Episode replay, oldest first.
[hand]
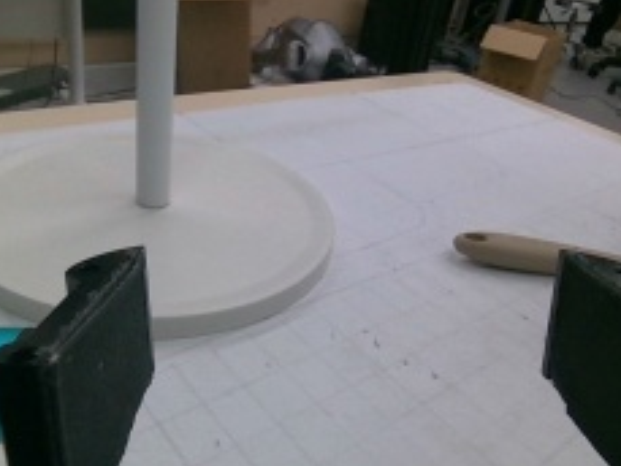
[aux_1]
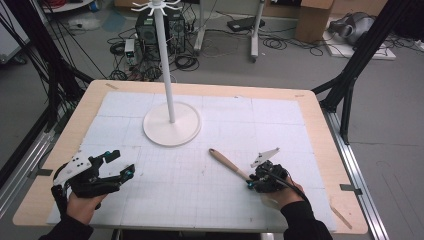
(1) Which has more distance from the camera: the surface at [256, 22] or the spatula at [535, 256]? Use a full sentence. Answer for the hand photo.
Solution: Between the spatula at [535, 256] and the surface at [256, 22], the one lying at greater depth is the surface at [256, 22].
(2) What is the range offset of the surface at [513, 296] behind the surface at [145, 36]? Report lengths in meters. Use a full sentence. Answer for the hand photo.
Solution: The offset in depth of the surface at [513, 296] relative to the surface at [145, 36] is 0.044 m.
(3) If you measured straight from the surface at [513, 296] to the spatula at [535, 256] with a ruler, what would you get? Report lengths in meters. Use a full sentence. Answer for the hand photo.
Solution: The Euclidean distance from the surface at [513, 296] to the spatula at [535, 256] measures 0.032 m.
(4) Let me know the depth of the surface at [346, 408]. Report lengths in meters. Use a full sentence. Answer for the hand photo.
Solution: Judging by eye, the surface at [346, 408] is 0.241 m from the camera.
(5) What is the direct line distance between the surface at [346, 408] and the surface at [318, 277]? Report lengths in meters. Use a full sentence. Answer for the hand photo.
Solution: From the surface at [346, 408] to the surface at [318, 277] it is 0.089 m.
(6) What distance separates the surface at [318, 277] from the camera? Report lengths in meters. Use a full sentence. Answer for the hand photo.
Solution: Looking through the camera, the surface at [318, 277] is about 0.316 m away.
